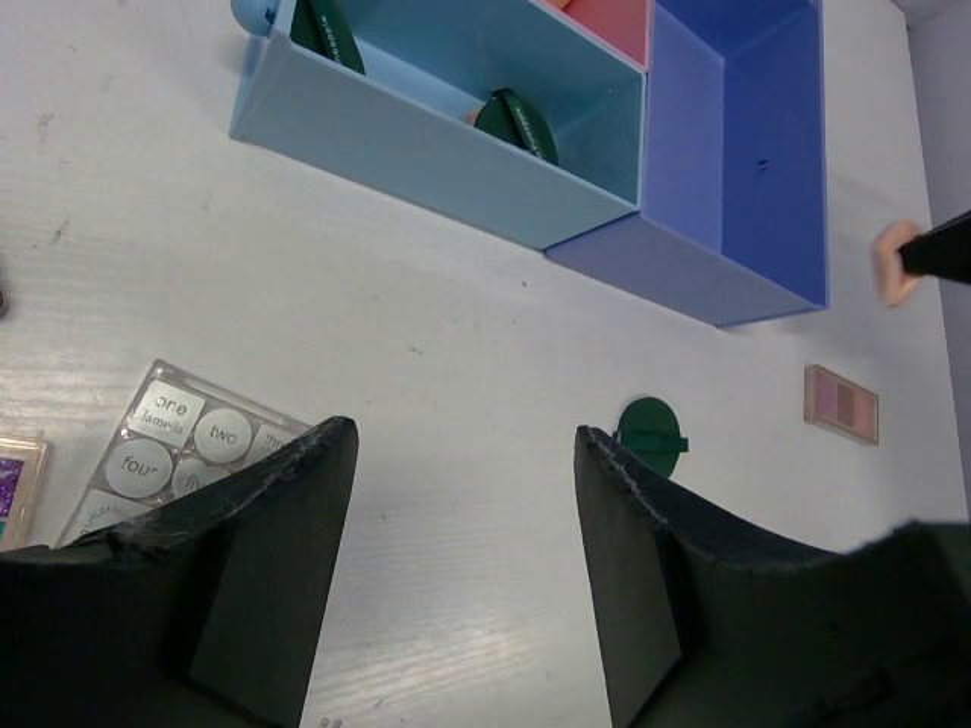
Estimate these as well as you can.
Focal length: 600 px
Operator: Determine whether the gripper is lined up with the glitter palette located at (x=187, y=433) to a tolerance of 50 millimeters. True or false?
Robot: false
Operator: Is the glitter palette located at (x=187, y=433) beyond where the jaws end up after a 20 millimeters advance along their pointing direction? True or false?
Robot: true
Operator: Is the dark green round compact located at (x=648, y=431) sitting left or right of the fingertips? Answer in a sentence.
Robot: With respect to the fingers, the dark green round compact located at (x=648, y=431) is located on the right.
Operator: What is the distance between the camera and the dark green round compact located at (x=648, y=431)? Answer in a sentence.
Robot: The picture puts the dark green round compact located at (x=648, y=431) at a depth of 359 millimeters.
